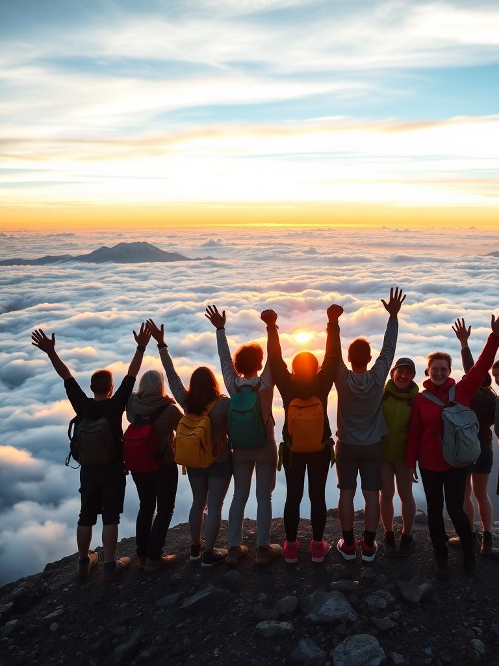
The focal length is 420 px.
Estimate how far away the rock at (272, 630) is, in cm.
415.6
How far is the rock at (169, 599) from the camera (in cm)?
475.0
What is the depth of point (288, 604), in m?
4.43
